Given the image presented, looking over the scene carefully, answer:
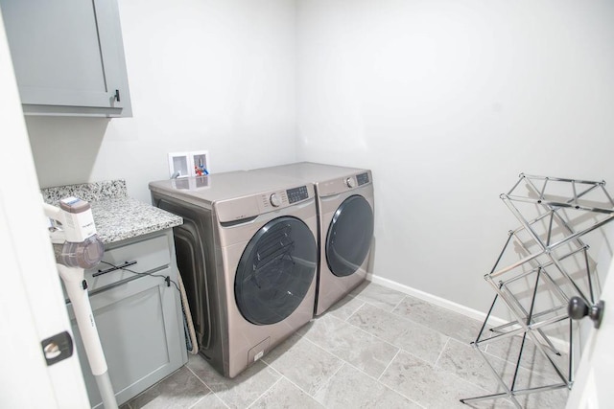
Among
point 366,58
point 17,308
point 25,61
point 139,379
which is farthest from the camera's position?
point 366,58

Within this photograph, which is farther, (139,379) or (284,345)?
(284,345)

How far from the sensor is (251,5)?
81.7 inches

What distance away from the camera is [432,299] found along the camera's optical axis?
2125 mm

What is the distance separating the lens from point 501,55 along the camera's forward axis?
1585 millimetres

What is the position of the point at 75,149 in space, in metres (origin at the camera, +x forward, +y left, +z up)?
(1.46, 1.16, 0.27)

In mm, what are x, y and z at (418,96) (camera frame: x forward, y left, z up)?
(1903, -730, 708)

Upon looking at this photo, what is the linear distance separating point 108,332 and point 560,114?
2.33m

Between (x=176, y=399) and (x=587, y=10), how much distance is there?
2662 millimetres

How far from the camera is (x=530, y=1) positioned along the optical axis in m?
1.47

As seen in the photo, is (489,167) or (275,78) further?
(275,78)

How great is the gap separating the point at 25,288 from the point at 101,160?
1.36 meters

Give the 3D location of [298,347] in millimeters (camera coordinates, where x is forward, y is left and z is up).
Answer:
(1728, 48, -847)

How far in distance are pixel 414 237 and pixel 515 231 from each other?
0.67m

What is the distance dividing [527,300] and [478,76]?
136 centimetres

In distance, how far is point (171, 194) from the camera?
1.48 m

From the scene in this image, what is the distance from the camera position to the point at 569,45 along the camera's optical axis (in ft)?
4.65

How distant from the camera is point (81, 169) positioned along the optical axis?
4.88ft

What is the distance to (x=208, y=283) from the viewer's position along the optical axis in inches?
54.8

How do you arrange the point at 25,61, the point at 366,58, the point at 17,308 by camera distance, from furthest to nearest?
the point at 366,58, the point at 25,61, the point at 17,308

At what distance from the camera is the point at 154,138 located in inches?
67.9

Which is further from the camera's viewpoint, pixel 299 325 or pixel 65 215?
pixel 299 325

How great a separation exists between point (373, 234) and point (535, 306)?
1.08m
